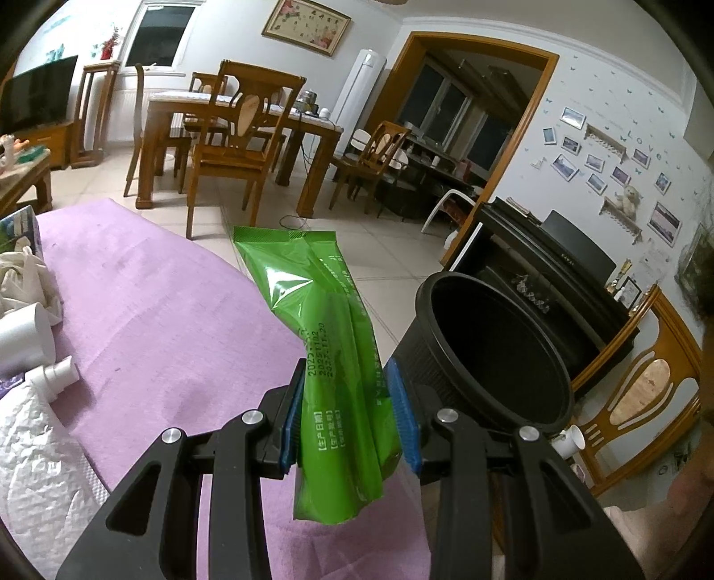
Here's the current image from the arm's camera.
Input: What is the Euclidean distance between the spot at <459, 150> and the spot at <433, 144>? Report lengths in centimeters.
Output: The distance is about 75.0 centimeters.
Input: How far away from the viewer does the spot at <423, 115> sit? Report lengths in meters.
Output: Its depth is about 3.800 meters.
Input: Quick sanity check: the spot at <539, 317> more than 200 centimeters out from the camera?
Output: nope
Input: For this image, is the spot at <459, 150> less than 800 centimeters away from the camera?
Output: yep
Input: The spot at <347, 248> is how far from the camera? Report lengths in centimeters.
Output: About 203.6 centimeters from the camera.
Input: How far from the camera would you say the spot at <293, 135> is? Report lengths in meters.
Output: The depth is 2.341 meters.
